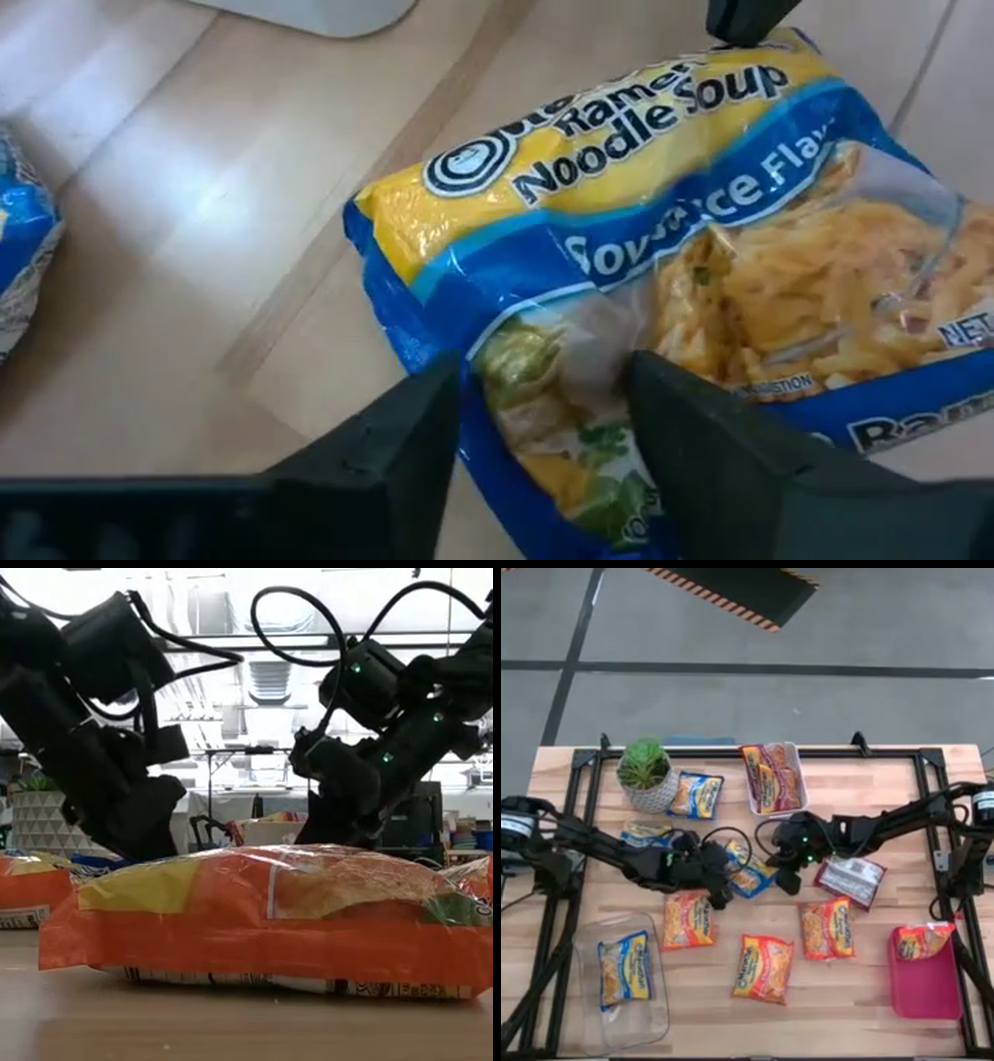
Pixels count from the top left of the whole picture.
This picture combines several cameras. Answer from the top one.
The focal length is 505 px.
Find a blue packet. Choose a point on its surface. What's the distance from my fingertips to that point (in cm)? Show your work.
Where the fingertips would meet: pixel (547, 372), depth ~ 11.0 cm
Blue packet: pixel (668, 248), depth ~ 10.4 cm
Forward = object depth - fingertip depth = 10.4 - 11.0 = -0.6 cm
Right of the fingertips ~ 2.5 cm
Down from the fingertips ~ -2.7 cm
Straight-line distance = sqrt(forward**2 + right**2 + down**2) = sqrt((-0.6)**2 + 2.5**2 + (-2.7)**2) = 3.7 cm
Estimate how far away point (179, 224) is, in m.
0.16
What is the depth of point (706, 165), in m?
0.11
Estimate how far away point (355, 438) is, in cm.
6.7
